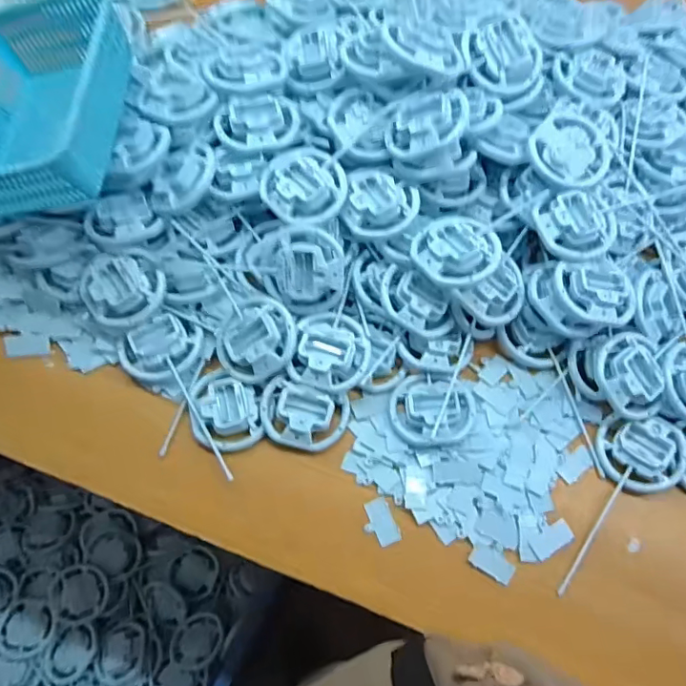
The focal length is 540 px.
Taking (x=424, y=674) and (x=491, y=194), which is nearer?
(x=424, y=674)

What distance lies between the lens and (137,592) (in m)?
1.067

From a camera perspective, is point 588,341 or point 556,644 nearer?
point 556,644

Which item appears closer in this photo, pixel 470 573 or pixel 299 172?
pixel 470 573

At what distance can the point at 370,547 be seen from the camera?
0.601 meters

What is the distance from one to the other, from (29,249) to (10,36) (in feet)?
0.995

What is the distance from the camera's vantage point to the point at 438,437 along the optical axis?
0.615 meters

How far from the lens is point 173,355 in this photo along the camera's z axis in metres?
0.689

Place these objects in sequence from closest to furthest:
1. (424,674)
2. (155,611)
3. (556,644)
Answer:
(424,674) < (556,644) < (155,611)

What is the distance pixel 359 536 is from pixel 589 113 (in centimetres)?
62.0

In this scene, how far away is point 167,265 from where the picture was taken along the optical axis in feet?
2.352

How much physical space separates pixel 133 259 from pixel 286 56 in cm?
33.9

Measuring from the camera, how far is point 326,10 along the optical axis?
2.832ft

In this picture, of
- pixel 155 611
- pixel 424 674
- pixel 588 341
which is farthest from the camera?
pixel 155 611

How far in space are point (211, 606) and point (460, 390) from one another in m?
0.735

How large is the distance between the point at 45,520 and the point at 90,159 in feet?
2.712

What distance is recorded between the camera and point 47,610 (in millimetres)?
1026

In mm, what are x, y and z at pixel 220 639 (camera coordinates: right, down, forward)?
(-227, 560, 984)

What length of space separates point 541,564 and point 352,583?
21.9 centimetres

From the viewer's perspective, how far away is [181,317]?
712 millimetres

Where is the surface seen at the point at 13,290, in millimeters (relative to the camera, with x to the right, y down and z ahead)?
(-428, -64, 752)

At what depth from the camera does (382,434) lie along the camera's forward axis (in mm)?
648

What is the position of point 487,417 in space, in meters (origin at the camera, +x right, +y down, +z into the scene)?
(0.182, 0.095, 0.652)
